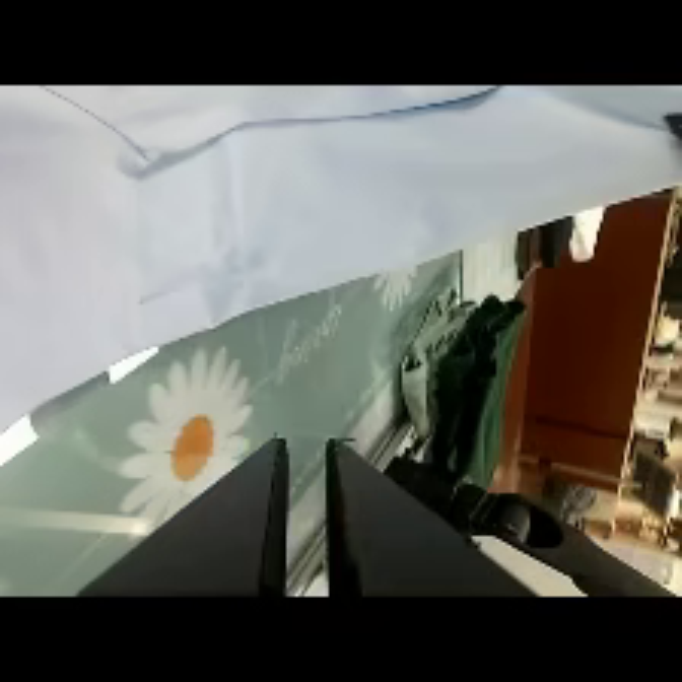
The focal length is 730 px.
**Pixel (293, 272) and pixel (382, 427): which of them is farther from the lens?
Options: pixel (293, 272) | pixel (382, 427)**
pixel (382, 427)

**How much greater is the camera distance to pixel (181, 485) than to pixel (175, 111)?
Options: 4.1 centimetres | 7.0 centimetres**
7.0 centimetres

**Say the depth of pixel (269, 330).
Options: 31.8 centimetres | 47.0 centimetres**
47.0 centimetres

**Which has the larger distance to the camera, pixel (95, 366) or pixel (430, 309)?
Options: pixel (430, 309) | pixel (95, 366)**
pixel (430, 309)

